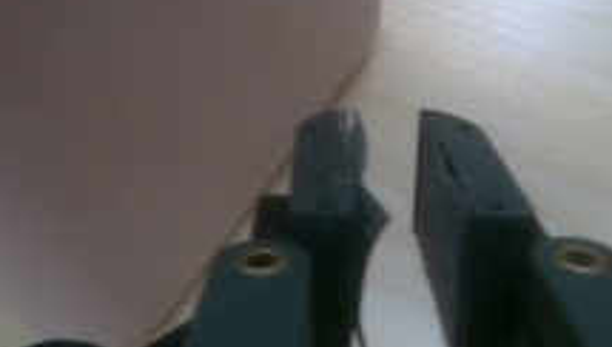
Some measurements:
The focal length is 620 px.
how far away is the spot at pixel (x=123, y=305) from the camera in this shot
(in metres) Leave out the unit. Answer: 0.150
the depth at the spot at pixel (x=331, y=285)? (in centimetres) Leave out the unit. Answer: 7.9
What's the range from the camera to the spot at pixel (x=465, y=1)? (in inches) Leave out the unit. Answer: 9.0
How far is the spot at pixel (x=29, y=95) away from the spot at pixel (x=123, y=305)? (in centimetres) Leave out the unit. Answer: 7.8
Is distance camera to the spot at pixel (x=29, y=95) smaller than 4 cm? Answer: no
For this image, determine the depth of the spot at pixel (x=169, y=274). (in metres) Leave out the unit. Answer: 0.163
